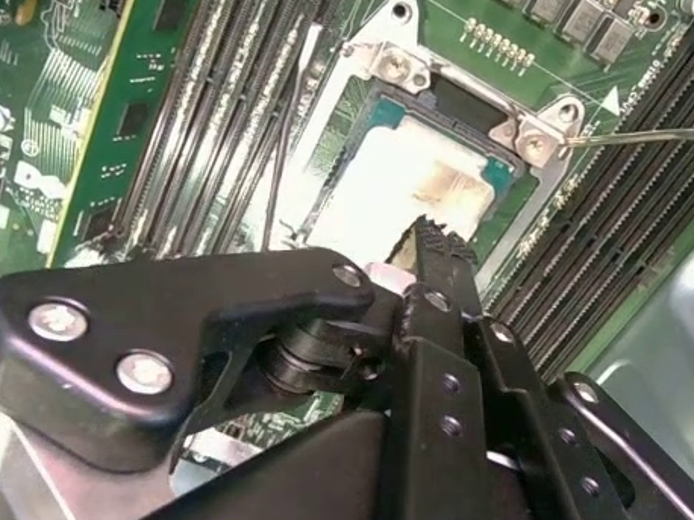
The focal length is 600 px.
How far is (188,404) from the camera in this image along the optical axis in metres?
0.07

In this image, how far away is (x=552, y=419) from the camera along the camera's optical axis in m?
0.10

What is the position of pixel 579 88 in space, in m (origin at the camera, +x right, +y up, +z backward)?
(0.067, 0.049, -0.171)

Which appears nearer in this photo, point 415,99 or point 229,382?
point 229,382

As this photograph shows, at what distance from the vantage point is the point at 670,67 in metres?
0.17

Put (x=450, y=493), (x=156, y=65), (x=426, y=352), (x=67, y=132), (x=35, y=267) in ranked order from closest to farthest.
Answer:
(x=450, y=493) → (x=426, y=352) → (x=156, y=65) → (x=67, y=132) → (x=35, y=267)

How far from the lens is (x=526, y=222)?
0.621 ft

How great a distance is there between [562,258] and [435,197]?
1.92 inches

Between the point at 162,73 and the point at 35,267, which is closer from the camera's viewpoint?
the point at 162,73

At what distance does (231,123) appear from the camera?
18.2cm

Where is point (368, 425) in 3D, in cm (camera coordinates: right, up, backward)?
(0.3, -2.3, -8.3)

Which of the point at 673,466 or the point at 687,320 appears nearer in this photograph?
the point at 673,466

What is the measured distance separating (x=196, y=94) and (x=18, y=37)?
0.05 m

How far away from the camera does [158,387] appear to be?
0.225ft

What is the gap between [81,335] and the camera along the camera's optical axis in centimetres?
7.0

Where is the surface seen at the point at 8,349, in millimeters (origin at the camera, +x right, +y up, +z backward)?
(-35, -9, -65)

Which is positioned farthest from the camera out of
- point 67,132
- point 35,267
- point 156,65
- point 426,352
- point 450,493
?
point 35,267

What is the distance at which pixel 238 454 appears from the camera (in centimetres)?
23.4

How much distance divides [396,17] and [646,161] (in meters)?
0.08

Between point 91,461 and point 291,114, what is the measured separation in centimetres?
13.1

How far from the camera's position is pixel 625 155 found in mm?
175

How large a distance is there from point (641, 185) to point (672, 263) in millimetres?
32

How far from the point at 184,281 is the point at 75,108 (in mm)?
122
